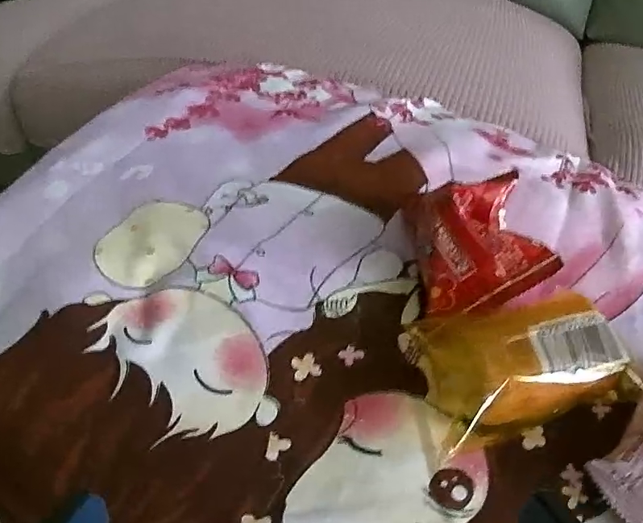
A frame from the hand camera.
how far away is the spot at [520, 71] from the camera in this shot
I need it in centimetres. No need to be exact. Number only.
51
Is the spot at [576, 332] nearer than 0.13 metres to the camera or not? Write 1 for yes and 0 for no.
0
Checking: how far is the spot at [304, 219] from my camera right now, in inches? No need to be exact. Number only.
11
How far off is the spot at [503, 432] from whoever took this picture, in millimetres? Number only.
195
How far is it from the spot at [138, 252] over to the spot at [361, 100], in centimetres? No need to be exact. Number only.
22
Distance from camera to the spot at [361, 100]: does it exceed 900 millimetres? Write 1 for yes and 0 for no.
0
